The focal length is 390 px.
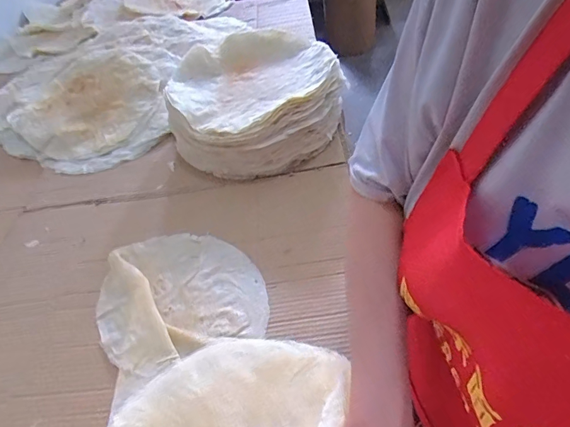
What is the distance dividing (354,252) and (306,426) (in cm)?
21.0

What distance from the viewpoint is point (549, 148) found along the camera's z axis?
0.640 feet

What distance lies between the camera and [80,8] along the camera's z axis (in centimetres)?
110.2

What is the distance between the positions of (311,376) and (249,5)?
41.39 inches

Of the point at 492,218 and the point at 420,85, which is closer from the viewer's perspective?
the point at 492,218

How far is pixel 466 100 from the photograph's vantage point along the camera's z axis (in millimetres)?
240

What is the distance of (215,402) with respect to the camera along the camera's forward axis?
0.485 metres

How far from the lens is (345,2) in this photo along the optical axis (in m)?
1.797

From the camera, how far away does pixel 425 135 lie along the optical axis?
0.280 m

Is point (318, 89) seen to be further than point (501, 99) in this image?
Yes

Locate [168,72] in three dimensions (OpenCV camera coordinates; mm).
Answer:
(-287, -348, 970)

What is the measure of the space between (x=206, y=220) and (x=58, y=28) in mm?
817

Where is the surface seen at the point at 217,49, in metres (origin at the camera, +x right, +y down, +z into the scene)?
(-0.146, -0.357, 0.854)

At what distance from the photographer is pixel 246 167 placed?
0.779m

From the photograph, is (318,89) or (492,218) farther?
(318,89)

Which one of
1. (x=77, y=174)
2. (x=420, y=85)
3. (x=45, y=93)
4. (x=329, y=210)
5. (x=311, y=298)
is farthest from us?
(x=45, y=93)

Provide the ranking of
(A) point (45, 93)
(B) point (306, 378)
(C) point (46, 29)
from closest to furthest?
(B) point (306, 378), (A) point (45, 93), (C) point (46, 29)

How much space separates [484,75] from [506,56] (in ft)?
0.050

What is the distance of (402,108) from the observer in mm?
288

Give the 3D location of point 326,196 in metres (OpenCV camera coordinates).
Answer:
(0.077, -0.031, 0.721)

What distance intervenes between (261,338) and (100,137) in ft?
2.106

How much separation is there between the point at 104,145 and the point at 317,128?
49.6 cm

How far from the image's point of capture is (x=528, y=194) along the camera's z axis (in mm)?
212
